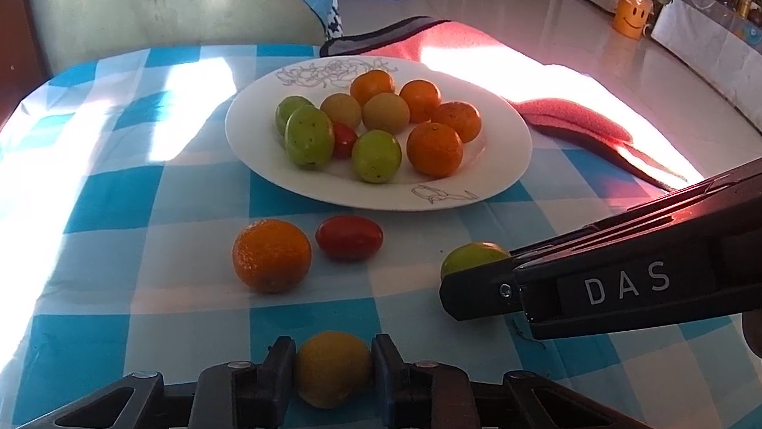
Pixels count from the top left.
1. the small orange at (270, 250), width
(Unit: cm)
The true width of the small orange at (270, 250) is 3.3 cm.
2. What's the camera's distance to the small orange at (270, 250)? (Unit: cm)
From the viewpoint of this photo, the small orange at (270, 250) is 17.9 cm away.
3. I need the width of the red tomato at (344, 237). (Unit: cm)
Width-wise, the red tomato at (344, 237) comes in at 2.1 cm.
4. The white plate at (496, 158) and the red tomato at (344, 237): which is further from the camera?
Of the two, the white plate at (496, 158) and the red tomato at (344, 237), the farther is the white plate.
5. Can u tell how long the red tomato at (344, 237) is
(Unit: cm)
The overall length of the red tomato at (344, 237) works out to 3.1 cm.
6. What is the direct line distance between the small orange at (270, 250) and the fruit at (334, 361)? (Unit: cm)
From the small orange at (270, 250) to the fruit at (334, 361) it is 6.1 cm.
7. How long would a straight line from the white plate at (496, 158) to the red tomato at (344, 237) be? (Unit: cm)
Taking depth into account, the white plate at (496, 158) and the red tomato at (344, 237) are 12.1 cm apart.
